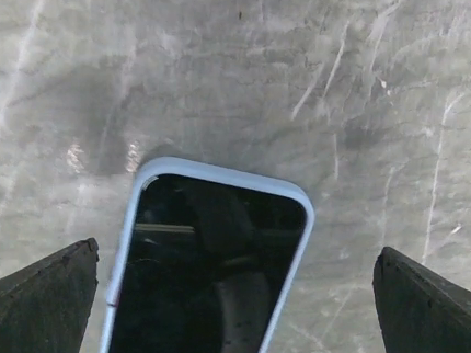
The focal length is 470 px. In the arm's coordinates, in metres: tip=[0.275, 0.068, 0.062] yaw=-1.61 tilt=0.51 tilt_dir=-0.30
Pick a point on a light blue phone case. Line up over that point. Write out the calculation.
Light blue phone case: pixel (203, 300)
Where the gripper would land: (223, 200)
Offset right in the picture ≈ -0.009 m
Offset up in the picture ≈ -0.048 m
Picture right, in the arm's axes = (cos(yaw), sin(yaw)) = (cos(-1.61), sin(-1.61)) = (-0.039, -0.999)
Picture up, in the arm's axes = (-sin(yaw), cos(yaw)) = (0.999, -0.039)
Move = offset right · picture right + offset up · picture up = -0.009 · (-0.039, -0.999) + (-0.048) · (0.999, -0.039) = (-0.048, 0.011) m
Target = tip + move = (0.275, 0.068) + (-0.048, 0.011) = (0.227, 0.079) m
Distance to move = √((-0.048)² + 0.011²) = 0.049 m
Lined up to begin with (within 0.02 m)? 0.049 ≥ 0.02, so no
